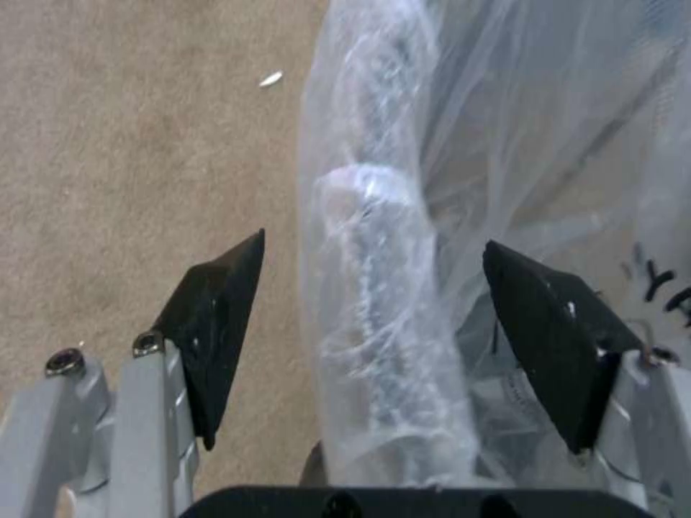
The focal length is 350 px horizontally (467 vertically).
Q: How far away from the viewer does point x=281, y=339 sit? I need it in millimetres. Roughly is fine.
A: 348
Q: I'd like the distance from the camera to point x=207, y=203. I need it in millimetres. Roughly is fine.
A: 369
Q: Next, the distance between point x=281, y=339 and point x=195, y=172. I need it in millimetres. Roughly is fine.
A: 167
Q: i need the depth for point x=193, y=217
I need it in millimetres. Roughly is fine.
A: 366
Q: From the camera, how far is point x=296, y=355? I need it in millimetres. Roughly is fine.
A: 346
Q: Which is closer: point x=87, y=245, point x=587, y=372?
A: point x=587, y=372
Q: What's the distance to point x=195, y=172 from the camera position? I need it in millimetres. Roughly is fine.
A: 376
